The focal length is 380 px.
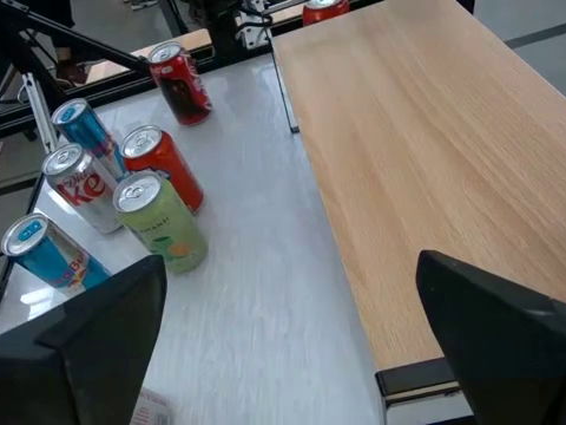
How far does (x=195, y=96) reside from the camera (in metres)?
0.600

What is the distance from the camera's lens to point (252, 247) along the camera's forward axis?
468 mm

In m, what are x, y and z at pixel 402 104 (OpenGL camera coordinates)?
(0.106, 0.096, -0.347)

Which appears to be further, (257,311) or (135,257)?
(135,257)

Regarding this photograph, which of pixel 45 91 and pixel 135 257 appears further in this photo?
pixel 45 91

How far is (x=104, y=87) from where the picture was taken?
2.551 ft

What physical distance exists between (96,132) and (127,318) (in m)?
0.505

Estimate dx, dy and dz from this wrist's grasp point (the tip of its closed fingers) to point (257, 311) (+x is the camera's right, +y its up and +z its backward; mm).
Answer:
(-31, -89, -307)

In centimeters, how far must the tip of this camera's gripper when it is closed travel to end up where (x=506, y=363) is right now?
5.3

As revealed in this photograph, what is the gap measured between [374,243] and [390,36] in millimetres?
258

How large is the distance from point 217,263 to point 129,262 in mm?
128

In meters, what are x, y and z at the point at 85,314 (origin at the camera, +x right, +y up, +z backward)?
(-0.037, -0.019, -0.068)

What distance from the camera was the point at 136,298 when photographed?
0.273 ft

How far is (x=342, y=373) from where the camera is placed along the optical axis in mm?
361

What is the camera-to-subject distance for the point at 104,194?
1.582 ft

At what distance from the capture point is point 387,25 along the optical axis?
0.424 m

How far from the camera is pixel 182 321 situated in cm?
42.7

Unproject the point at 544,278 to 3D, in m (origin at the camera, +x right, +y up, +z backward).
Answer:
(0.151, -0.038, -0.231)

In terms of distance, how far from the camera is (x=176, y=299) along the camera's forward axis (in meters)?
0.446

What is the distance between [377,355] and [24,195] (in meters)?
2.447

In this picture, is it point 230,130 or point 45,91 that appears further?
point 45,91

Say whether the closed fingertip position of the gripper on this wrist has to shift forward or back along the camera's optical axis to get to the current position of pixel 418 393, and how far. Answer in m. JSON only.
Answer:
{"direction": "forward", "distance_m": 0.068}

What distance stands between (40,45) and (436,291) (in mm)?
833

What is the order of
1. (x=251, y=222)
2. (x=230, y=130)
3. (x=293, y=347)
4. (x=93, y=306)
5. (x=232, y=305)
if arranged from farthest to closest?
(x=230, y=130) → (x=251, y=222) → (x=232, y=305) → (x=293, y=347) → (x=93, y=306)

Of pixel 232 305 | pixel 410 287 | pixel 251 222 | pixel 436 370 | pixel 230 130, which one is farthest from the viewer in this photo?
pixel 230 130

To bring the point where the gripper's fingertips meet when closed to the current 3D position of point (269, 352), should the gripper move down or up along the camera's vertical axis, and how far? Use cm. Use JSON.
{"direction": "down", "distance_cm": 12.3}

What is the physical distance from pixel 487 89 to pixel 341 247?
0.641 feet
